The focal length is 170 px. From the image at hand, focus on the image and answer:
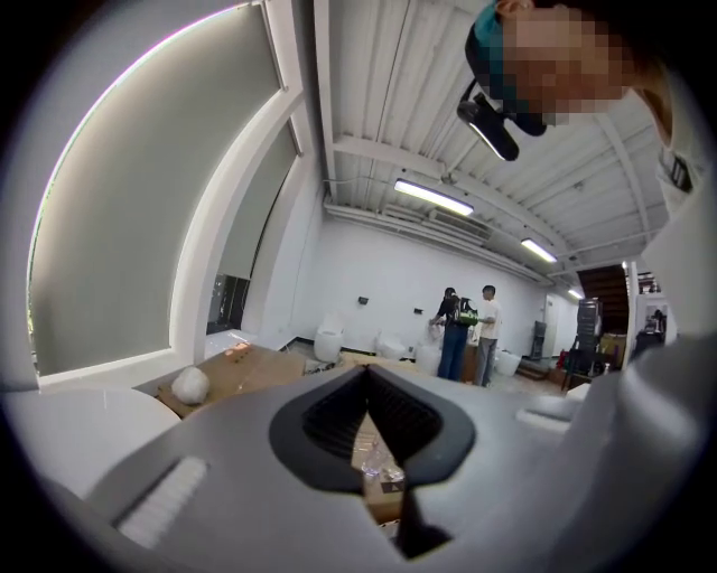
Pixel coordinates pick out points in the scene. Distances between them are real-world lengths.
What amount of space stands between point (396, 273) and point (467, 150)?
2.209 meters

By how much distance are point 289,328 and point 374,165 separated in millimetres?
2619

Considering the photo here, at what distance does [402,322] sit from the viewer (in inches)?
119.31

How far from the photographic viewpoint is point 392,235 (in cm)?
313.8

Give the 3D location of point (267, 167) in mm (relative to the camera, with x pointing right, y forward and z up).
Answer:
(-825, 1185, 1033)

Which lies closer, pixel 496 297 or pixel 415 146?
pixel 415 146

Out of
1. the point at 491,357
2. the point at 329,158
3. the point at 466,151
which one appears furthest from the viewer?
the point at 491,357

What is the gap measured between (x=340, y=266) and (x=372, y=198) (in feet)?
4.429

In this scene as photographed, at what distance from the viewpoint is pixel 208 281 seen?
0.732 meters

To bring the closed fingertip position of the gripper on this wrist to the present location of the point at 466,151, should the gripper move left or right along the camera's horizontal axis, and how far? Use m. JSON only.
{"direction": "right", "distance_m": 1.003}

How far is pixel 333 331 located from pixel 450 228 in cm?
261.0

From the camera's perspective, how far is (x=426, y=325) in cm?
306.3

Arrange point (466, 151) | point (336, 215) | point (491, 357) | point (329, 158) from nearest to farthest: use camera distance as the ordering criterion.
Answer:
point (466, 151) → point (329, 158) → point (491, 357) → point (336, 215)

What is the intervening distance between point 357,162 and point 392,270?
1.873 meters

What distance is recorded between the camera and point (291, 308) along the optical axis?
7.599 ft

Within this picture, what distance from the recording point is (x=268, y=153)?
43.94 inches

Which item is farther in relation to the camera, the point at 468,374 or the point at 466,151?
the point at 468,374

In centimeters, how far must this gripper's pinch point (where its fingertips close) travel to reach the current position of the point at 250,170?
122.3

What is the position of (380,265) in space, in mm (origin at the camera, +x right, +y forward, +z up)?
(344, 3076, 356)

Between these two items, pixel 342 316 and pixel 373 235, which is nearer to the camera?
pixel 342 316

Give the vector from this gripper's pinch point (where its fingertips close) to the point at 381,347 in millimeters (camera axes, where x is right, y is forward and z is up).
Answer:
(293, 2358, -899)

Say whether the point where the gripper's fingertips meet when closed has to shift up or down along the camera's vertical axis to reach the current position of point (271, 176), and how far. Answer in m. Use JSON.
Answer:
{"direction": "up", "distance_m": 1.072}

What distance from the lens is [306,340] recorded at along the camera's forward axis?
2852mm

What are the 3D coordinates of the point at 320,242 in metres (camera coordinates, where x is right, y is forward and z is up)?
(-0.746, 2.999, 0.788)

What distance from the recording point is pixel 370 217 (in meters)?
2.739

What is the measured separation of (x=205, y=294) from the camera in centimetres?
72.3

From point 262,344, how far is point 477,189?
3076 mm
